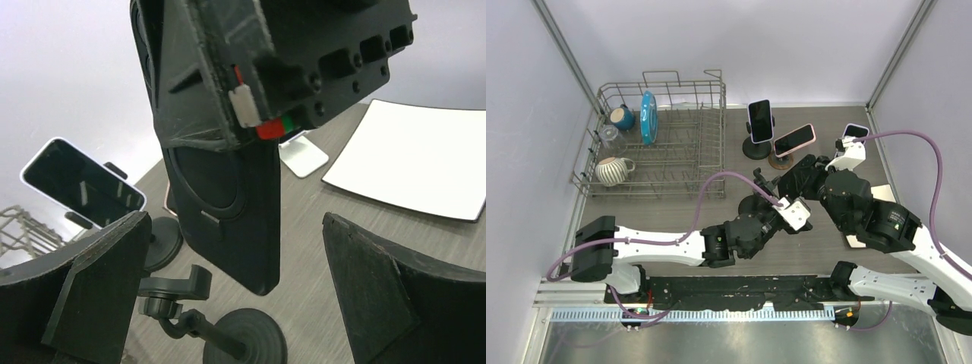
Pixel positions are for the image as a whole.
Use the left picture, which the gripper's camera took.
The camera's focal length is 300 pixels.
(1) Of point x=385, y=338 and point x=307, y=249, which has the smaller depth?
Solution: Weighing point x=385, y=338 against point x=307, y=249 for camera distance, the nearer is point x=385, y=338.
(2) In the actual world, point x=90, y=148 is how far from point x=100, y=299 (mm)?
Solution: Point x=100, y=299 lies at a distance from point x=90, y=148 of about 652 millimetres.
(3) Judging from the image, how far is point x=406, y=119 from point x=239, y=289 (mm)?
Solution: The real-world distance between point x=406, y=119 and point x=239, y=289 is approximately 397 millimetres.
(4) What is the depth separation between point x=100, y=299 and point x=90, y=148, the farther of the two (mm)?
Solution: Subtracting the depth of point x=100, y=299 from that of point x=90, y=148 gives 569 millimetres.
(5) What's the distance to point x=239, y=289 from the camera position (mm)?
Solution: From where the picture was taken, point x=239, y=289 is about 442 millimetres away.
